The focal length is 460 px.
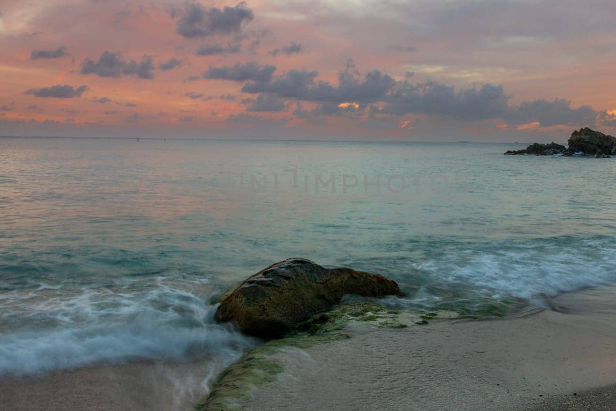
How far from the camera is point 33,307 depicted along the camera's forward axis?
24.8ft

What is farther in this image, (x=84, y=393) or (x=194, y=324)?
(x=194, y=324)

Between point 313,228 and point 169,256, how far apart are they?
4.90 metres

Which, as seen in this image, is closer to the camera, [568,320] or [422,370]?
[422,370]

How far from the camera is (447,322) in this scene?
21.0 ft

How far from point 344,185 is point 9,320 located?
22857 millimetres

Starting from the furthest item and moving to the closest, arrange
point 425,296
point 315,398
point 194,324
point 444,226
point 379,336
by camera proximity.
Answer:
point 444,226, point 425,296, point 194,324, point 379,336, point 315,398

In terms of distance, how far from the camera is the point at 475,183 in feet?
97.6

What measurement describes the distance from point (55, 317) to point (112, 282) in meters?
2.04

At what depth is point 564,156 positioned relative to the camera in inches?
2944

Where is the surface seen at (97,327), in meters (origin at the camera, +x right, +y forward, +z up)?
(-2.83, 6.65, -1.64)

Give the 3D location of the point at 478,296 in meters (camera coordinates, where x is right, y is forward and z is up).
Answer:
(2.98, 7.96, -1.58)

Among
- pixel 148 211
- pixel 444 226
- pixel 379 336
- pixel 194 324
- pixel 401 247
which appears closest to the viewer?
pixel 379 336

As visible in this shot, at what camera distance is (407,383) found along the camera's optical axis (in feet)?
14.8

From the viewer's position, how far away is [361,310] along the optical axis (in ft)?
22.5

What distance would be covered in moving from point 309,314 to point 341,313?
0.51m

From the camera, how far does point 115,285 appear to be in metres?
8.94

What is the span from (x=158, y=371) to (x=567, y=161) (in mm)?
67066

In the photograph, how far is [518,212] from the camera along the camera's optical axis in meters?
17.5

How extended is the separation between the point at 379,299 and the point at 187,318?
3.06 metres

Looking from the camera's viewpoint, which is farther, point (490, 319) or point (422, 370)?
point (490, 319)

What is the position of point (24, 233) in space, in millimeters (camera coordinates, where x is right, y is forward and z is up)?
(-7702, 13445, -744)

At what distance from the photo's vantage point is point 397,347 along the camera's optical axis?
5.44 meters
